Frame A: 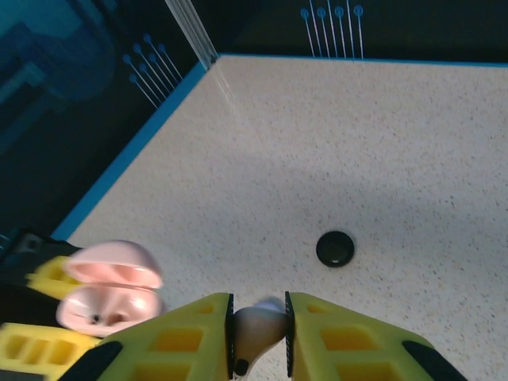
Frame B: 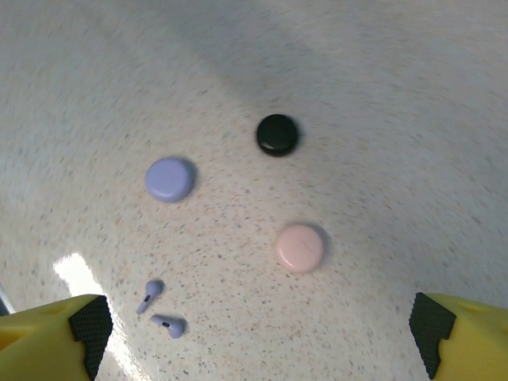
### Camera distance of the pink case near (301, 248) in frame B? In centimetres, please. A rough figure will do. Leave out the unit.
30

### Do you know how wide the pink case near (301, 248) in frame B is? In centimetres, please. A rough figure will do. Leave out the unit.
5

